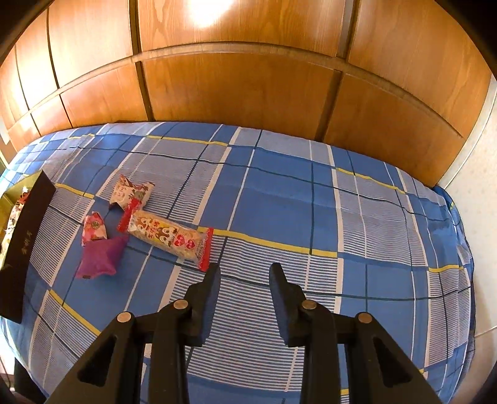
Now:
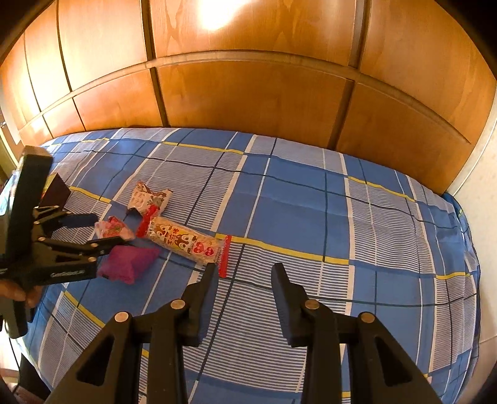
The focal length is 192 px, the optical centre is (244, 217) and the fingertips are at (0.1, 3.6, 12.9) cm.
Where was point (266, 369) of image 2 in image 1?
[253, 367]
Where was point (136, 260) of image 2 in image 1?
[117, 255]
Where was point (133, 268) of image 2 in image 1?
[113, 263]
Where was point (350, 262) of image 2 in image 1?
[338, 254]
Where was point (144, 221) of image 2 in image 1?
[125, 215]
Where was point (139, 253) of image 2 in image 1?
[119, 248]
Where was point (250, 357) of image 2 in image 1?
[235, 355]
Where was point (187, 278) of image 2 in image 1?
[168, 273]
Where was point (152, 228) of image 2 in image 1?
[133, 222]
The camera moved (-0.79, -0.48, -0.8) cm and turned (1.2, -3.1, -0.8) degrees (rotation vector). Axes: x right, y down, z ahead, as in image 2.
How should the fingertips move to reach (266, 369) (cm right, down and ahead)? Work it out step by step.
In image 1: (253, 367)
Lens distortion: too large to triangulate
Depth ≈ 13.8 cm
Right of the camera ≈ 2.1 cm
Down from the camera ≈ 14.3 cm
From the fingertips = (right, down, depth) - fingertips = (2.1, 14.3, 13.8) - (0.1, 3.6, 12.9) = (2.0, 10.7, 0.9) cm
Between the fingers? no
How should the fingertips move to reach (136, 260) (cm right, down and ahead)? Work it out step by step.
In image 1: (117, 255)
Lens distortion: too large to triangulate
Depth ≈ 18.0 cm
Right of the camera ≈ -11.6 cm
Down from the camera ≈ 4.7 cm
From the fingertips = (right, down, depth) - fingertips = (-11.6, 4.7, 18.0) - (0.1, 3.6, 12.9) = (-11.7, 1.1, 5.1) cm
Between the fingers? no
